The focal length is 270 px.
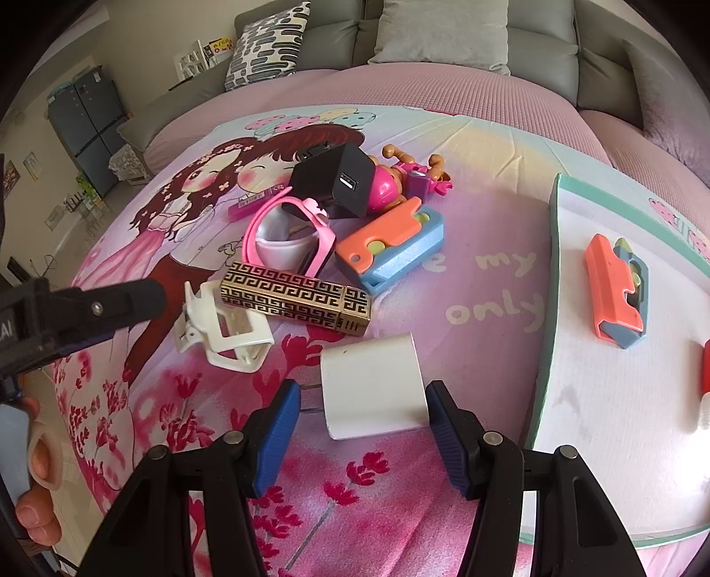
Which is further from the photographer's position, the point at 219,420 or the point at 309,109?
the point at 309,109

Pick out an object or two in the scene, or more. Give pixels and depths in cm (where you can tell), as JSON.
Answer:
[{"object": "gold patterned bar", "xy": [297, 298], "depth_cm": 13.5}, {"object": "white charger plug", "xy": [373, 386], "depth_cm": 10.8}, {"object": "orange-and-blue toy", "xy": [617, 293]}, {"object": "white tray", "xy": [590, 400]}, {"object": "printed bedsheet", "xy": [444, 275], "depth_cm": 15.8}, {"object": "black charger cube", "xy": [337, 178], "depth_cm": 13.5}]

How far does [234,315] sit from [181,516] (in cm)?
10.8

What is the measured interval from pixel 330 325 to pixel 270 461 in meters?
0.081

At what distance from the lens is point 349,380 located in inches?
4.39

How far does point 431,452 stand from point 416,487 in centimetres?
1.8

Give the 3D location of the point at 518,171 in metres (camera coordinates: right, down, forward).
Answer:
(0.147, -0.131, 0.196)

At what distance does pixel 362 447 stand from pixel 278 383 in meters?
0.056

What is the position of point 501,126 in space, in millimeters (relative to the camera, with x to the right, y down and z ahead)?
(181, -239, 254)

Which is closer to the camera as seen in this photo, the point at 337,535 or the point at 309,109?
the point at 337,535

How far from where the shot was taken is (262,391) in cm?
13.8

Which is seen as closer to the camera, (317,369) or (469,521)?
(469,521)

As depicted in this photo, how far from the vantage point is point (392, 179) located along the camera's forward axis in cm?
16.7

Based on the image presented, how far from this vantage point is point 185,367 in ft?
0.500

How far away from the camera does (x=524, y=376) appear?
4.71 inches

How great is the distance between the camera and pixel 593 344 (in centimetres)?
11.4

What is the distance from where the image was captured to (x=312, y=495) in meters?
0.107

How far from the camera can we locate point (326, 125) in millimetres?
286
